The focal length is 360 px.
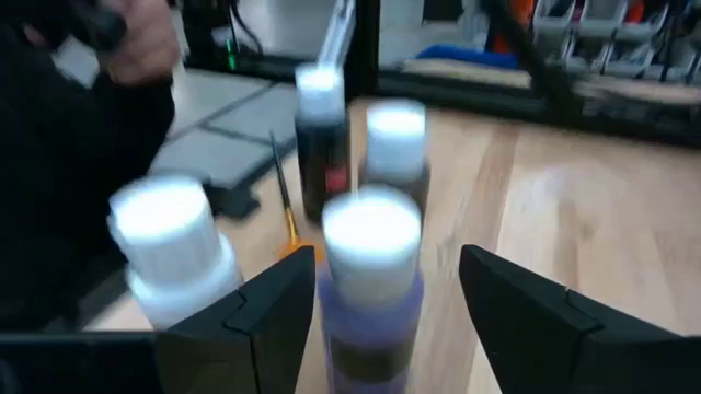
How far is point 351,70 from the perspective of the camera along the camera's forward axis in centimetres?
39.3

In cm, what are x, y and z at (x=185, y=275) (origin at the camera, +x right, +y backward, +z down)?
(-5.0, -10.5, 2.3)

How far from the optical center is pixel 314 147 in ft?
0.670

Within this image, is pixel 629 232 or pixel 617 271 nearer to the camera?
pixel 617 271

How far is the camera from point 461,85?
39.1 cm

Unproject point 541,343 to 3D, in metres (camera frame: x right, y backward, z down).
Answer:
(0.036, -0.067, 0.028)

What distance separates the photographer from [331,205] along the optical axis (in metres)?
0.226

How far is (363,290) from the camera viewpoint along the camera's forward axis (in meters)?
0.097

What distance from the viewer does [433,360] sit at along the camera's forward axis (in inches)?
6.49

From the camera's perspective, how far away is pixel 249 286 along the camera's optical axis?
0.250 feet

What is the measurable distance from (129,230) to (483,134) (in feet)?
1.039

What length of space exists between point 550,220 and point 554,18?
176.5 centimetres

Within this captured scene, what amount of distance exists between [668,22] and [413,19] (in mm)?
2066

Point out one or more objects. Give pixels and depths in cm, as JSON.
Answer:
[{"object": "purple bottle", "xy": [370, 296], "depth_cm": 9.8}]

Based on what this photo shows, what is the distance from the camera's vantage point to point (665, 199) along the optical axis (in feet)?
0.834

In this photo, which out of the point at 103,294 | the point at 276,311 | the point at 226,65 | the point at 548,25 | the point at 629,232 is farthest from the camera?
the point at 548,25

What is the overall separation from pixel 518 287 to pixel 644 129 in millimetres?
336

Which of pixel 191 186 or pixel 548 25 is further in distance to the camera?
pixel 548 25
